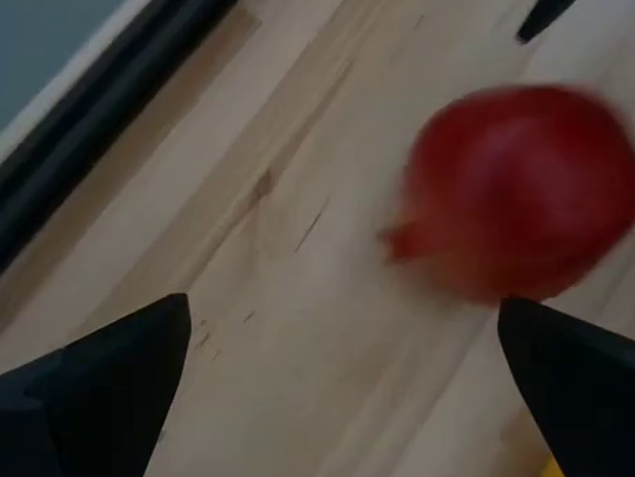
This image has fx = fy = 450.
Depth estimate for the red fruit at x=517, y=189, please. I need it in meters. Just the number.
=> 0.134
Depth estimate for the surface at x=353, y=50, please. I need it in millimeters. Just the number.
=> 212
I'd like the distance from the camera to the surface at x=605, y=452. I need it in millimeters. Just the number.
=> 75
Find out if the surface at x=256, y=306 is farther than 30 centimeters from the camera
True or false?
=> false
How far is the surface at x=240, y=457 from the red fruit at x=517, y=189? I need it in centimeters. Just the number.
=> 14.4
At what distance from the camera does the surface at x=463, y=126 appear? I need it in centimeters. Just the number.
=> 14.6
